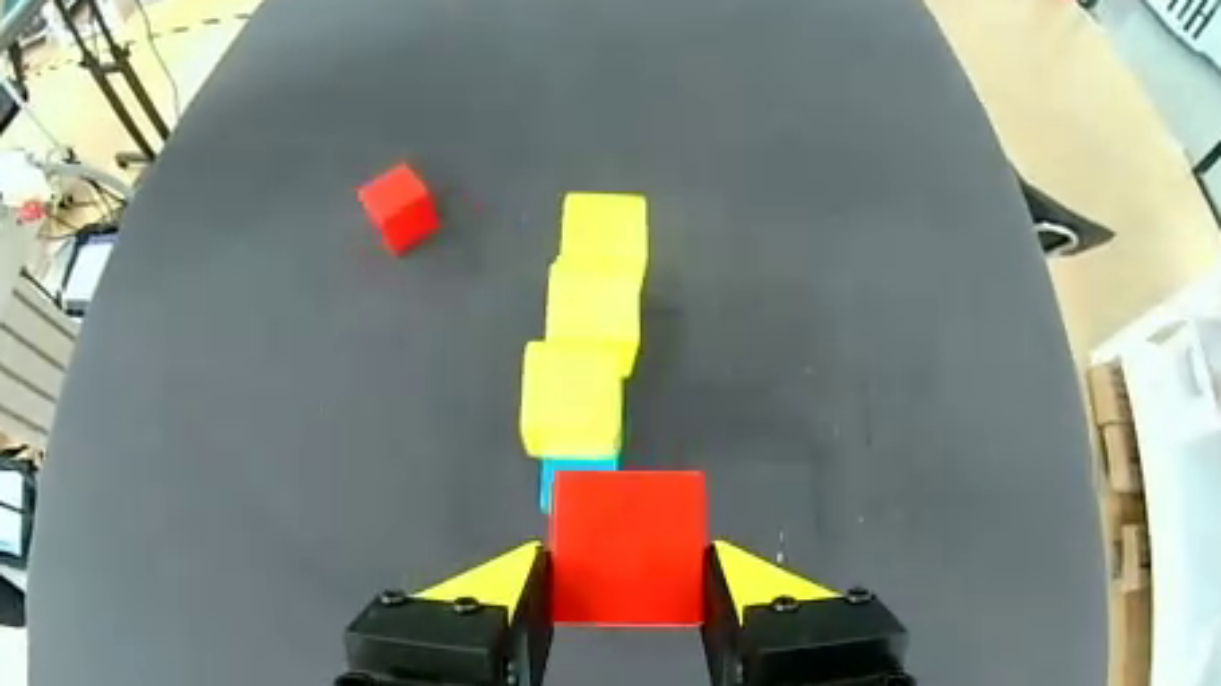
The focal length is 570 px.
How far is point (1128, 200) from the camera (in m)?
1.62
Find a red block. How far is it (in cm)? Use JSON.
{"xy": [625, 525], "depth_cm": 11.0}
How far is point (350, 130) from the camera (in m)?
0.32
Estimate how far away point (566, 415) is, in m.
0.17
